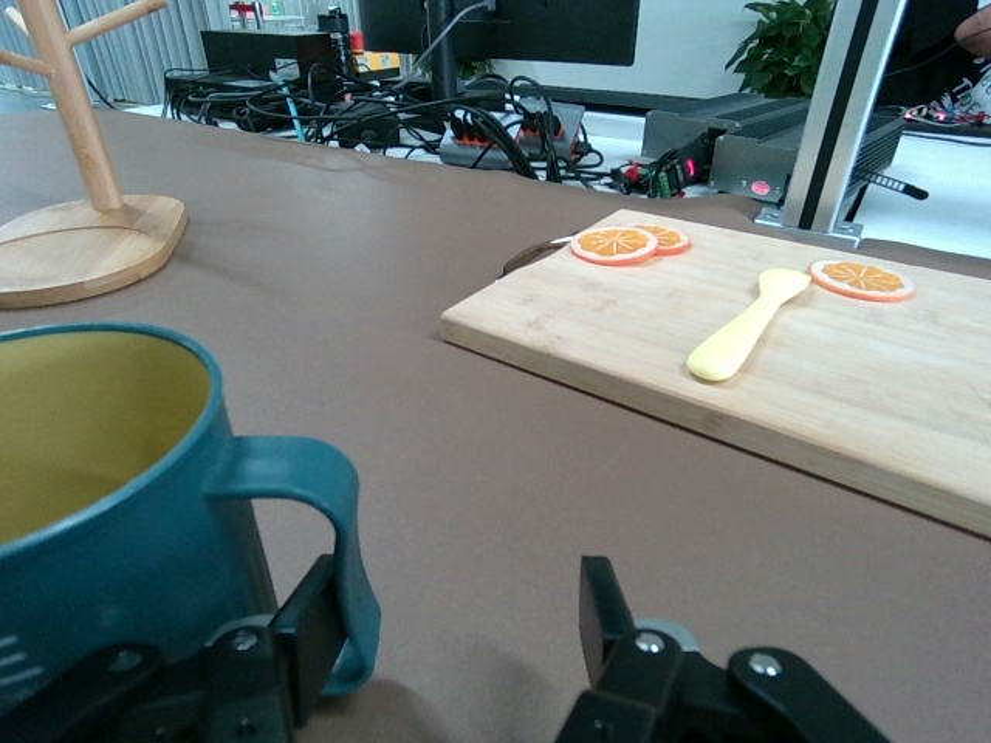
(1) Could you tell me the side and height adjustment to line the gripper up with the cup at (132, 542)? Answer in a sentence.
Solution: The gripper is lined up with the cup once it moves 0.050 meters to the left and 0.041 meters up.
